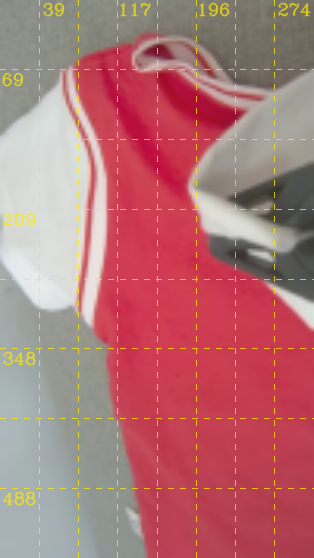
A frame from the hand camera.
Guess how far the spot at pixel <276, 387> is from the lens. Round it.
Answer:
Estimated at 23 cm.
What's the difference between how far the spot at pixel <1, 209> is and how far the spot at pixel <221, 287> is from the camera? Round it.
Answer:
About 8 cm further away.
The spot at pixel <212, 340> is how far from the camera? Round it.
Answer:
I'd estimate 24 cm.
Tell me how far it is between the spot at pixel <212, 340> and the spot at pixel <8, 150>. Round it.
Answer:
18 cm or so.
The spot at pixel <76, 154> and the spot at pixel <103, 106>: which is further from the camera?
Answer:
The spot at pixel <76, 154> is farther.
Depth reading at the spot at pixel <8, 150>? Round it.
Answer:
28 cm or so.
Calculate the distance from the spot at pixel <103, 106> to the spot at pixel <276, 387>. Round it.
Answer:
That's roughly 17 cm.
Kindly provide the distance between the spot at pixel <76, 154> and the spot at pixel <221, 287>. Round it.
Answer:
Just about 11 cm.
